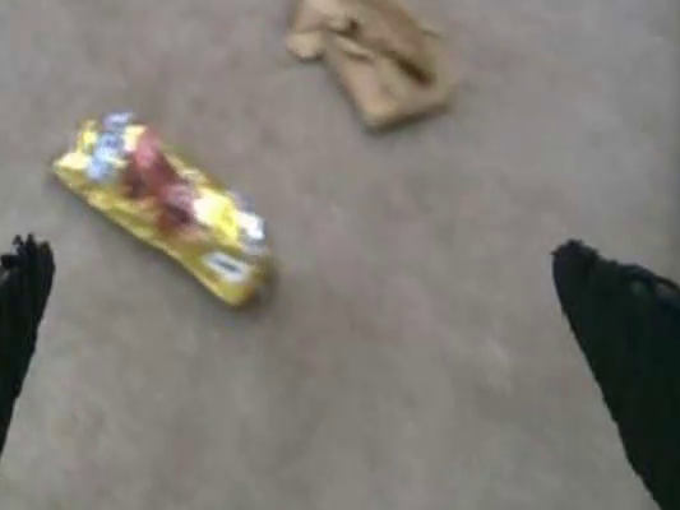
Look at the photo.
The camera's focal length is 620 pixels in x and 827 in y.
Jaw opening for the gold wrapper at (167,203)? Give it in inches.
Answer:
2.5 in.
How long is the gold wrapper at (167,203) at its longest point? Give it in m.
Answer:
0.187 m.
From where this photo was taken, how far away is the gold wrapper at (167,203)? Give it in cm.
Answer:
47.8 cm.
